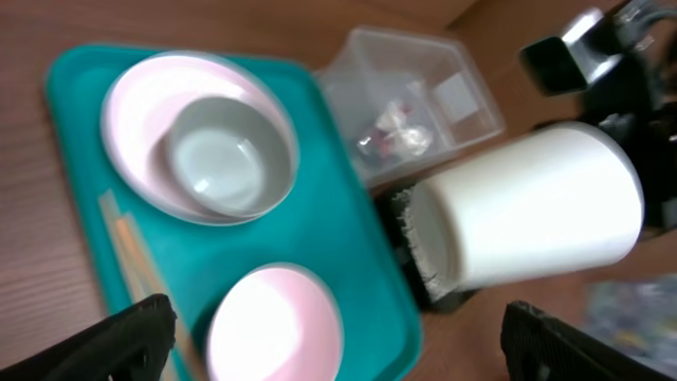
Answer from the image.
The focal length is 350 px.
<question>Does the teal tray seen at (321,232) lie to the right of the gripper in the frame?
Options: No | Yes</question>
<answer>No</answer>
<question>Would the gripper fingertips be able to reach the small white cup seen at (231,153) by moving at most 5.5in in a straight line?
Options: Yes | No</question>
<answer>No</answer>
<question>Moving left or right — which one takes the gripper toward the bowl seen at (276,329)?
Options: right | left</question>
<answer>left</answer>
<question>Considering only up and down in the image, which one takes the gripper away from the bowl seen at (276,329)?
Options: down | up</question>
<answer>up</answer>
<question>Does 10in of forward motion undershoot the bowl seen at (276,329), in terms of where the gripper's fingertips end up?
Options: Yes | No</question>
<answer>No</answer>
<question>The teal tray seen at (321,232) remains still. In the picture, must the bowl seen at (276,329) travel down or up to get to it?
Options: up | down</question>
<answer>up</answer>
